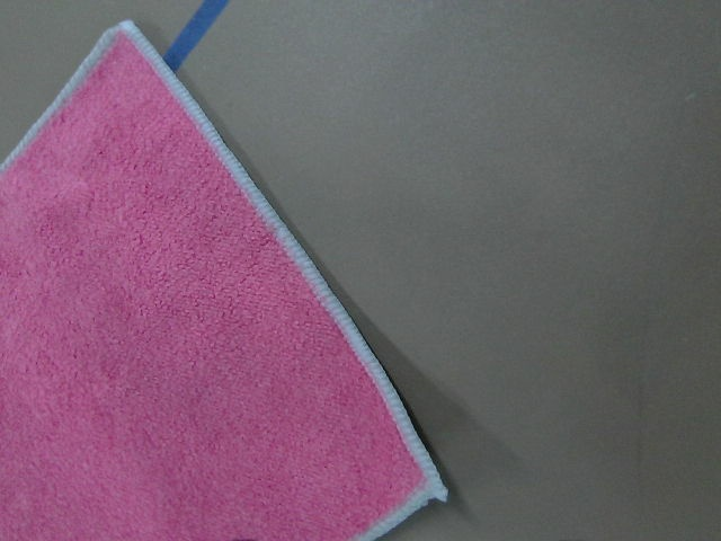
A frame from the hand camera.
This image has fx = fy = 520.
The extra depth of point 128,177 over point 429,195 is 4.4 centimeters.
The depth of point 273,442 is 21.6 centimeters.
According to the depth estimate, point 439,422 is 19.5 centimeters from the camera.
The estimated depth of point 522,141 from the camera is 18.4 centimeters.
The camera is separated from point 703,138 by 16.7 centimeters.
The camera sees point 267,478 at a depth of 21.6 centimeters.
